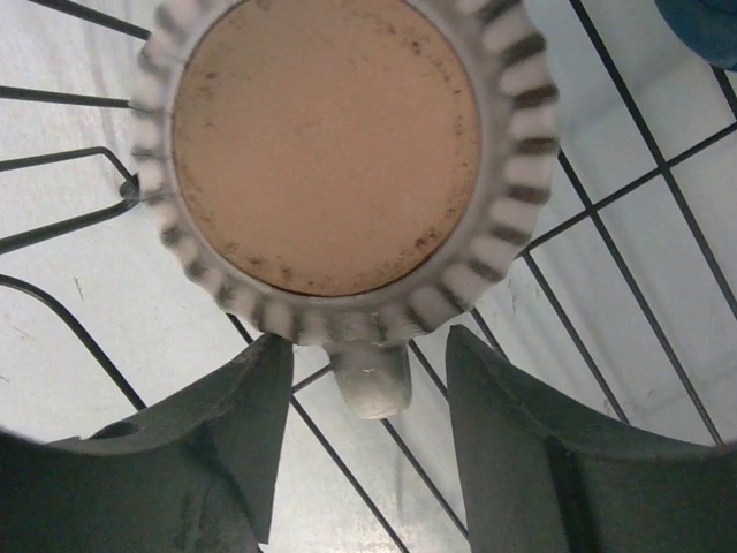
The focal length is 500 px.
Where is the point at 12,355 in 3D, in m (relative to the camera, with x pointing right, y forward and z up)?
(-0.168, 0.234, -0.037)

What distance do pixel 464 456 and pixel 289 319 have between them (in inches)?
2.06

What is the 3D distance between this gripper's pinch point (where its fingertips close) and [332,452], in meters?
0.103

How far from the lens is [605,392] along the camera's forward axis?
0.687 ft

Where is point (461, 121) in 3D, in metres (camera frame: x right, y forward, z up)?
(0.017, 0.092, 0.029)

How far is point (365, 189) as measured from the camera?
0.097m

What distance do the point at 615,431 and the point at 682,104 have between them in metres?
0.156

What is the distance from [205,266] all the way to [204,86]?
0.036 meters

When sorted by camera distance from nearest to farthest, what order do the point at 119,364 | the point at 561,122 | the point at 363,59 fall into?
the point at 363,59
the point at 561,122
the point at 119,364

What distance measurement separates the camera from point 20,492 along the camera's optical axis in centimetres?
3.8

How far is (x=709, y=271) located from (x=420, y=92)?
0.538 feet

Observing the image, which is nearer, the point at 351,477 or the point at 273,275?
the point at 273,275

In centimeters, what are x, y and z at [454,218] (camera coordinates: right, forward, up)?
(1.7, 9.8, 1.1)

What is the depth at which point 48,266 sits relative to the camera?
220mm

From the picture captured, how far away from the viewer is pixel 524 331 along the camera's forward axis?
0.206m

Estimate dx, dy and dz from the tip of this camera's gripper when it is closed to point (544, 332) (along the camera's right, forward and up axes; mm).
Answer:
(73, 56, -6)

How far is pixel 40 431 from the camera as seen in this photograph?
0.801 ft

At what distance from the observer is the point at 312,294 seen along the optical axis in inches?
4.14

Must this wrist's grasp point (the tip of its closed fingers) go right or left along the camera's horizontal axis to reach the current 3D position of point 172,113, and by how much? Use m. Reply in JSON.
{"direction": "left", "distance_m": 0.038}

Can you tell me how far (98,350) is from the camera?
228 mm

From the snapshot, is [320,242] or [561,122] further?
[561,122]

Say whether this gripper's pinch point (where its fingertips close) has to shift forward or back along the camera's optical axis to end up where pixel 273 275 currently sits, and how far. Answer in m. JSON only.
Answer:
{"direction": "back", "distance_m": 0.045}

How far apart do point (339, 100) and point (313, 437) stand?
0.574ft

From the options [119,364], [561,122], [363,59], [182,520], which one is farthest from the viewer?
[119,364]

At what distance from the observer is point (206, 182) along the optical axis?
0.326ft

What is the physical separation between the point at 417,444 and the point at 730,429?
0.441 feet

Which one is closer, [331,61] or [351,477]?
[331,61]
